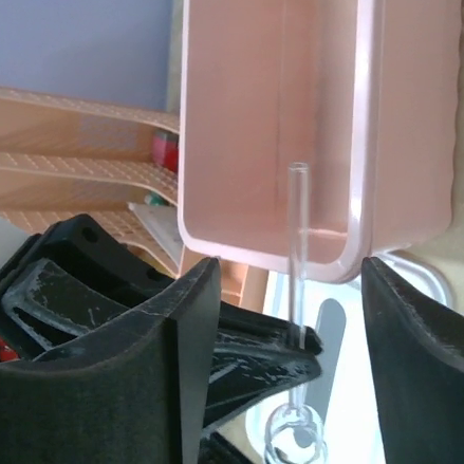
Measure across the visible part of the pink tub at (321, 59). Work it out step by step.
True span: about 22.7 cm
Edge pixels: (182, 112), (453, 121)
Span in pixels = sqrt((453 - 182)^2 + (121 - 112)^2) = 271 px
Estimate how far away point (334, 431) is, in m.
0.452
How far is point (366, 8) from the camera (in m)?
0.252
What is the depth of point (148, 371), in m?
0.076
